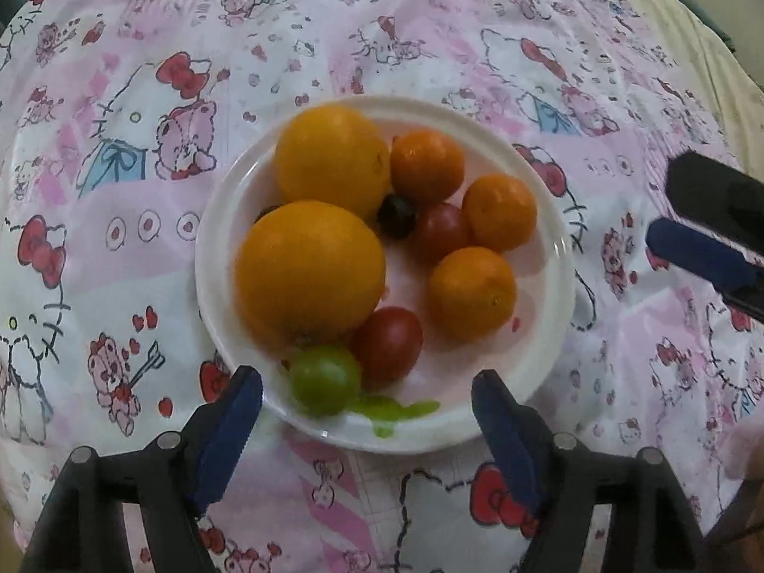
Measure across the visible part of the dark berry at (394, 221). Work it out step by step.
Real span ≈ 2.2 cm
Edge pixels: (387, 236), (406, 199)
Span in the image = √((406 − 387)² + (236 − 199)²) = 42 px
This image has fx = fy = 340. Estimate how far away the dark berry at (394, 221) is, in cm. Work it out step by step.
Distance = focal length × real span ÷ span in the image = 340 × 2.2 ÷ 42 = 17.8 cm
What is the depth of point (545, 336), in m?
0.153
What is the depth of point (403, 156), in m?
0.166
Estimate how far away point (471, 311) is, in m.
0.146
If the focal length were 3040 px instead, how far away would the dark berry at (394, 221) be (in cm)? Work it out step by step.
Distance = focal length × real span ÷ span in the image = 3040 × 2.2 ÷ 42 = 159.2 cm
